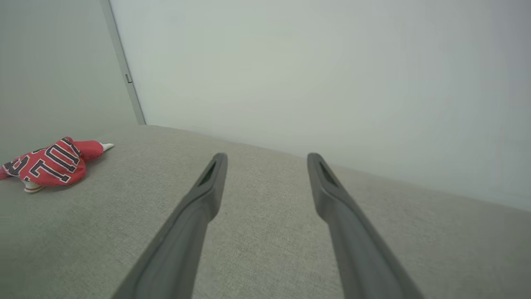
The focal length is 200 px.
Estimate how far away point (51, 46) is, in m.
0.572
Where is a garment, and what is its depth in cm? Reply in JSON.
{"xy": [49, 164], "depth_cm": 33.1}
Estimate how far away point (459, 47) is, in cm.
37.6
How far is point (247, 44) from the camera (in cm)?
55.6
